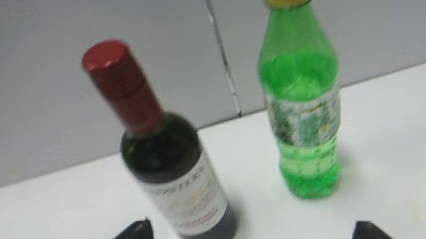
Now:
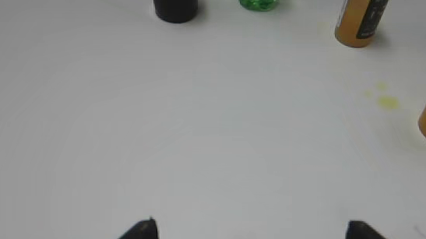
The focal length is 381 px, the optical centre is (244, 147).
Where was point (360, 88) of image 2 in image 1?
out of view
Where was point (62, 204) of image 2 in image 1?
out of view
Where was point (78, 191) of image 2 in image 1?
out of view
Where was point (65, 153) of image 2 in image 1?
out of view
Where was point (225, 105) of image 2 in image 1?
out of view
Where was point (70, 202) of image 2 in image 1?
out of view
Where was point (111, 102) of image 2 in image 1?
out of view
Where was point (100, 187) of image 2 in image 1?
out of view
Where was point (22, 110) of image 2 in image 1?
out of view
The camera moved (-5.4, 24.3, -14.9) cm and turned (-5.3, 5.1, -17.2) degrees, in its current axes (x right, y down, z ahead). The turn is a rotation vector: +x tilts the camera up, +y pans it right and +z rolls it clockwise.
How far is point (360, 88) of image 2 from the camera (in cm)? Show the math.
Same point in image 1: out of view, so can't triangulate
Depth ≈ 44.3 cm
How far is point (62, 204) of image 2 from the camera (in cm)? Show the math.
Same point in image 1: out of view, so can't triangulate
Depth ≈ 34.7 cm
